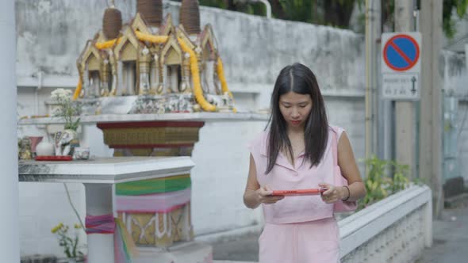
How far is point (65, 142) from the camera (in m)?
5.215
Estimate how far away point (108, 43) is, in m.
6.850
